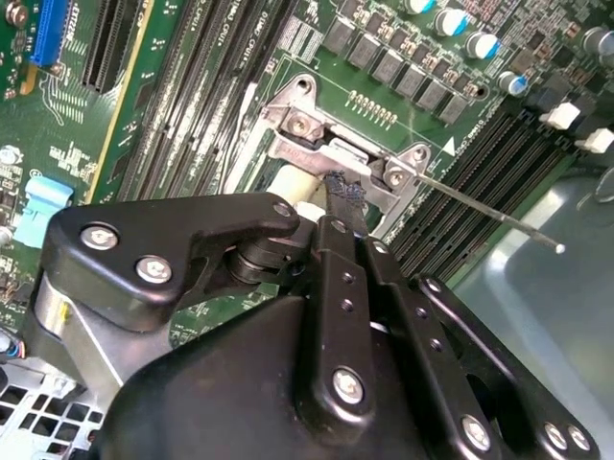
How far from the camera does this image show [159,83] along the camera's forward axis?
0.14 meters

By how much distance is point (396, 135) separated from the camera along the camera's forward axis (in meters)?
0.16

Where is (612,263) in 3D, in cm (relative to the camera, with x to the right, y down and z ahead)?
(11.3, 1.3, 13.9)

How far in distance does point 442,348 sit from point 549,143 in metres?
0.12

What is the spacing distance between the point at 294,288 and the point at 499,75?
0.11 metres

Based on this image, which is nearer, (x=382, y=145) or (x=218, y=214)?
(x=218, y=214)

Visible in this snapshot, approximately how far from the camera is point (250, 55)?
13.7 centimetres

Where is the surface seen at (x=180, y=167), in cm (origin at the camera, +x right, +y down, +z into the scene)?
(-5.2, -2.5, 15.8)

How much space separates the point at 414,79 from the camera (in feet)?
0.45

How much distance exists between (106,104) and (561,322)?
0.20m

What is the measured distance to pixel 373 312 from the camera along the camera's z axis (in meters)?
0.10

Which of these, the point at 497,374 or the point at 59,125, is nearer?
the point at 497,374

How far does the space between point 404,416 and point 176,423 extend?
1.68 inches

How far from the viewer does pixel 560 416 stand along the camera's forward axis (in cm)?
8.6

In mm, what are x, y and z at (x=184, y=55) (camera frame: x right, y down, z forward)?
(-43, -62, 136)

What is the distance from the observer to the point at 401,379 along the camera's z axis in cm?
8.0

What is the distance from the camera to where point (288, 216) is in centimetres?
11.5

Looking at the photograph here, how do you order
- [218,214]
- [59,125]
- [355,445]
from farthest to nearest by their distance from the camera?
[59,125] → [218,214] → [355,445]

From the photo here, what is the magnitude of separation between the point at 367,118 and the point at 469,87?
40mm

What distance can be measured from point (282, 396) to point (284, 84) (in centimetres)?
11.5

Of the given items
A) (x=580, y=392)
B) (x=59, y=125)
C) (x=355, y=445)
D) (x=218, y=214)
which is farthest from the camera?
(x=59, y=125)

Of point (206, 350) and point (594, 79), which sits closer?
point (206, 350)

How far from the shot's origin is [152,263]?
0.231ft
